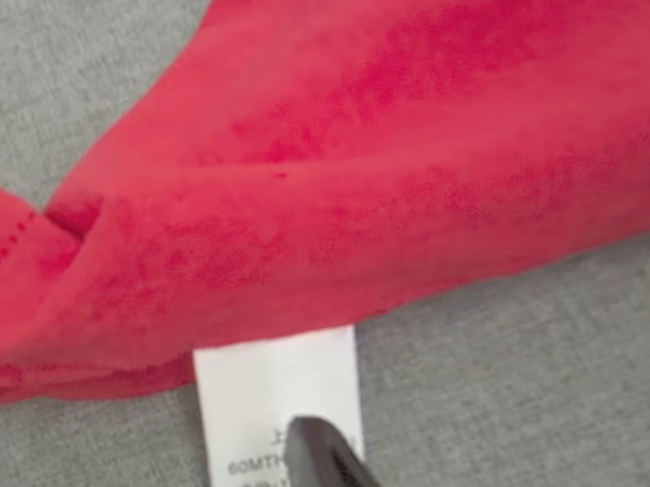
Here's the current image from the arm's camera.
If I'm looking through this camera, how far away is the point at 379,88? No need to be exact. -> 13 cm
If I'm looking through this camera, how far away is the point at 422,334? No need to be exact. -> 14 cm
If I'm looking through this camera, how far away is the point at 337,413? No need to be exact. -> 12 cm
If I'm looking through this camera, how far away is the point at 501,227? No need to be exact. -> 13 cm
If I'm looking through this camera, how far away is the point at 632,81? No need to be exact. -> 13 cm
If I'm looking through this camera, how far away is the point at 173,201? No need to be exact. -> 10 cm
